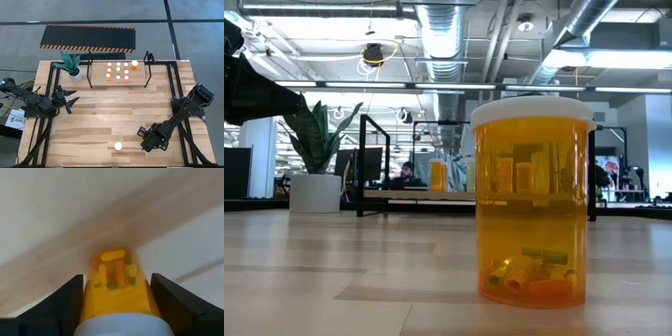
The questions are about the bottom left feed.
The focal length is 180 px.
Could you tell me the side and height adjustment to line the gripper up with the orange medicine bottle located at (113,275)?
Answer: 0.2 cm to the left, 1.1 cm up.
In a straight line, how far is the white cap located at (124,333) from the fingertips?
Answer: About 4.9 cm.
